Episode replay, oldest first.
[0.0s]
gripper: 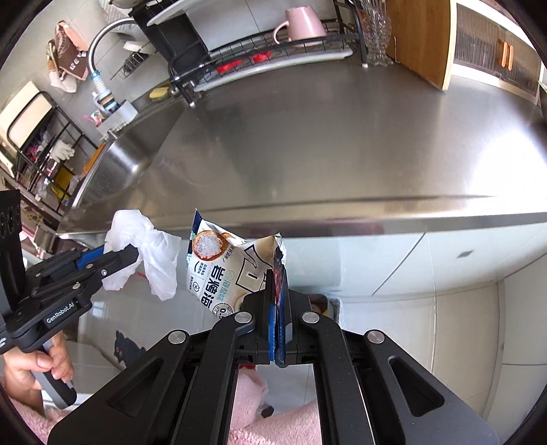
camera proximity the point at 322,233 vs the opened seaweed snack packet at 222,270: the opened seaweed snack packet at 222,270
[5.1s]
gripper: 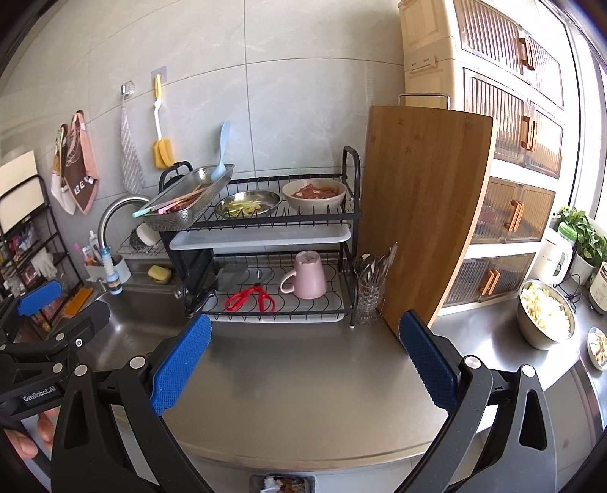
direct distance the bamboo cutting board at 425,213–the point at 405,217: 6.1cm
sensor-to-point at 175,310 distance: 73.0cm
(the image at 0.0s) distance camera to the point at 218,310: 13.9cm
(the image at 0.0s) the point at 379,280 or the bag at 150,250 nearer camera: the bag at 150,250
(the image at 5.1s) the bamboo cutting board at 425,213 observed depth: 38.7cm
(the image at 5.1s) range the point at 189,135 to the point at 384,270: 60.1cm
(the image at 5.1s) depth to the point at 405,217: 44.6cm
